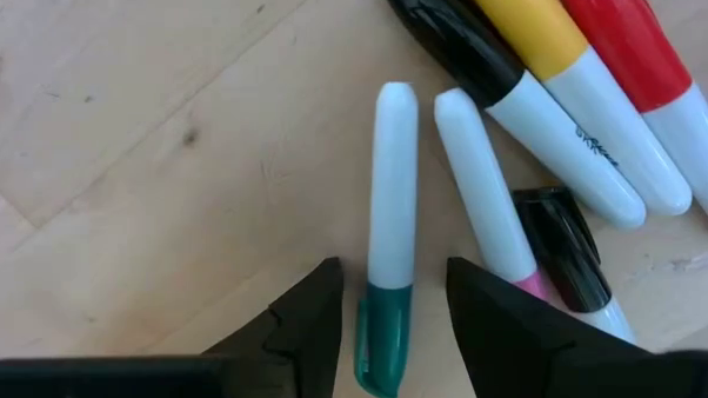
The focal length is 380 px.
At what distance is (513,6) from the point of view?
0.077 metres

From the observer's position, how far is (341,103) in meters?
0.087

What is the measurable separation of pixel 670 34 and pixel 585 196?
0.039m

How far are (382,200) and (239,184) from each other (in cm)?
3.5

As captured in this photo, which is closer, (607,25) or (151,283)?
(607,25)

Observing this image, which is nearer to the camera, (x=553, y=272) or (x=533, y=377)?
(x=533, y=377)

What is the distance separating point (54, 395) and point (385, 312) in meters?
0.067

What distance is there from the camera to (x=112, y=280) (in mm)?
99

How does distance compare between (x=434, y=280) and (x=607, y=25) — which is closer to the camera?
(x=607, y=25)

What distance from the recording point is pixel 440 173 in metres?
0.092

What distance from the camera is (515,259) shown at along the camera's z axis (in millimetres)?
91

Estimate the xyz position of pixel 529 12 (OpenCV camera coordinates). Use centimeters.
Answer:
(3.5, -3.8, 7.6)

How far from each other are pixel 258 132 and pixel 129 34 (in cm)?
3.4

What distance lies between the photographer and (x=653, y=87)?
0.080 meters

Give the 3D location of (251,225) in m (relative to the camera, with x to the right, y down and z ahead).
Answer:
(-0.026, 0.007, 0.095)

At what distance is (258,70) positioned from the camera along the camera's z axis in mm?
85

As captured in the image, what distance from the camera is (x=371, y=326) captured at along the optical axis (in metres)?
0.094
